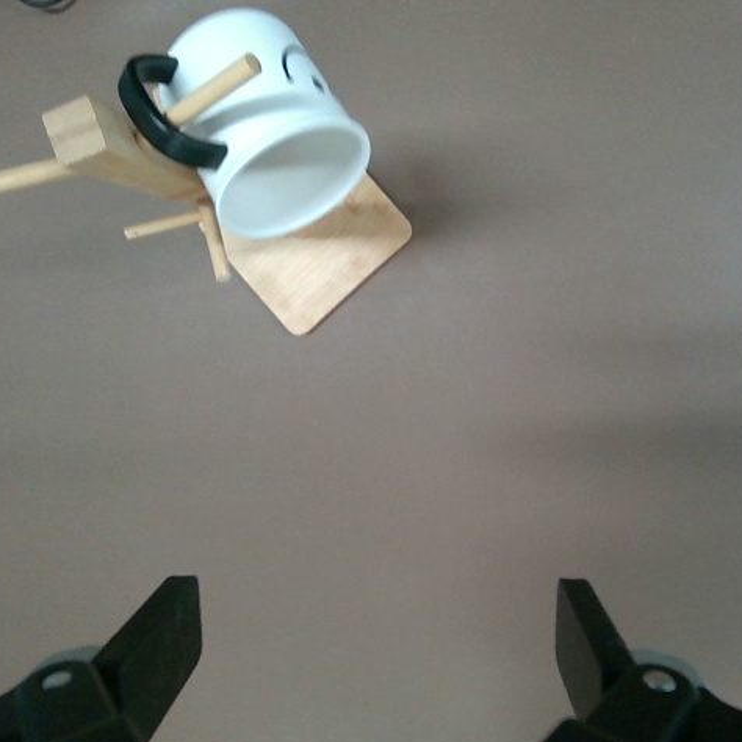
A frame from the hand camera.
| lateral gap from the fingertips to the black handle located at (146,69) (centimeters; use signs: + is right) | -12.9 |
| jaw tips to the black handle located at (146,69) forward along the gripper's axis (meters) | 0.165 |
